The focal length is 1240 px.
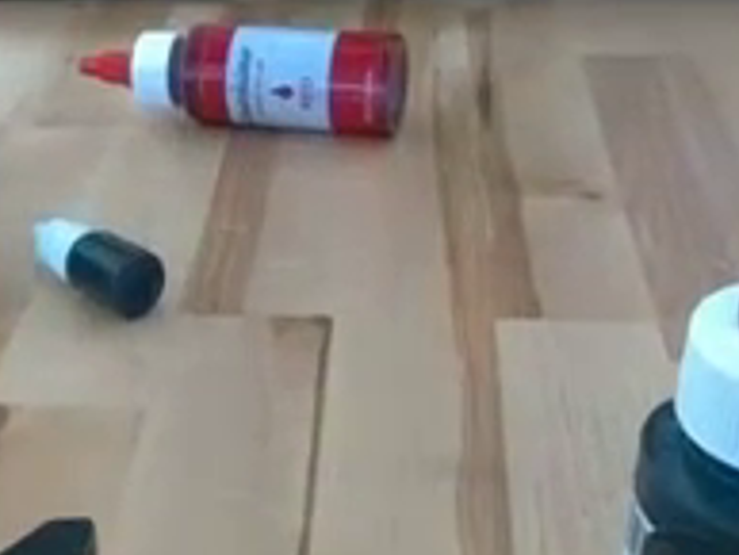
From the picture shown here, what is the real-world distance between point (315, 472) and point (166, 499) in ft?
0.115

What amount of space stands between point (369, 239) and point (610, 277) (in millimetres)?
73

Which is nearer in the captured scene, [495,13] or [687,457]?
[687,457]

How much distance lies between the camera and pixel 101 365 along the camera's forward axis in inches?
12.73

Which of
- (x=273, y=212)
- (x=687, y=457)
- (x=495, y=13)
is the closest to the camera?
(x=687, y=457)

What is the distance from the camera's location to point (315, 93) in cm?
43.2

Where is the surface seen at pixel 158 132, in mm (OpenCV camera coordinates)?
(-78, -53, 453)

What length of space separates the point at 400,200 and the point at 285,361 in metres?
0.096

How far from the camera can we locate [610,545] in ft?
0.875

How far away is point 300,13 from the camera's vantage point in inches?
21.95

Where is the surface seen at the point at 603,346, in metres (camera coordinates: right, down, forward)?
(0.060, 0.018, 0.331)

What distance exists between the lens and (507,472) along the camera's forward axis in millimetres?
287

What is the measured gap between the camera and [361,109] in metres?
0.432

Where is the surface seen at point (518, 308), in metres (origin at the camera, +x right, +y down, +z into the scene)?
(0.040, 0.009, 0.348)

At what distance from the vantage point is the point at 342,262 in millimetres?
370

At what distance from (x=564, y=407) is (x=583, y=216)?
101 millimetres

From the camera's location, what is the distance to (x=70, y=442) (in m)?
0.295

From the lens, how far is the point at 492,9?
0.556 m

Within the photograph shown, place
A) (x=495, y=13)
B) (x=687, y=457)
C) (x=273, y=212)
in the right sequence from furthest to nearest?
(x=495, y=13) → (x=273, y=212) → (x=687, y=457)

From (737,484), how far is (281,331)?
192 mm

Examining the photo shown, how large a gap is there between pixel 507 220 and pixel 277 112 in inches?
3.80

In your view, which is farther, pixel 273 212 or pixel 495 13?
pixel 495 13
